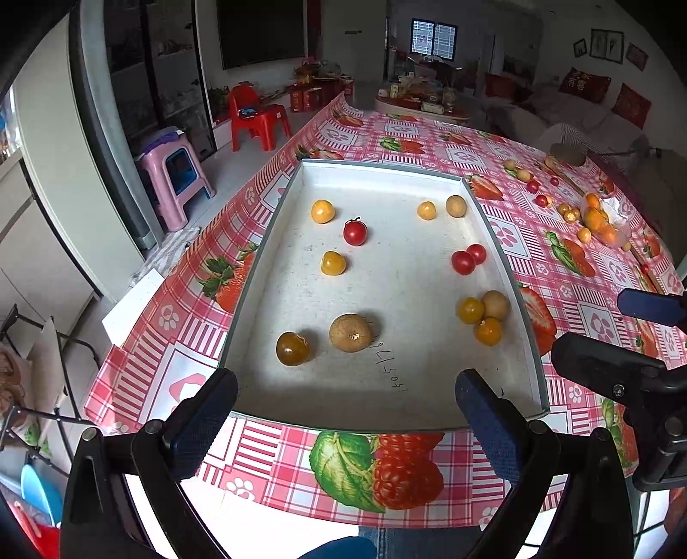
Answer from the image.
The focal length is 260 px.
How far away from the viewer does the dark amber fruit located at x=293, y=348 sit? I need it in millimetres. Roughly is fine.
162mm
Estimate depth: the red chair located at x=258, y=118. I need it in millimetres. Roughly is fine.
1547mm
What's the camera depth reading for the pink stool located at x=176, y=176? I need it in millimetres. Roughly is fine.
1106mm
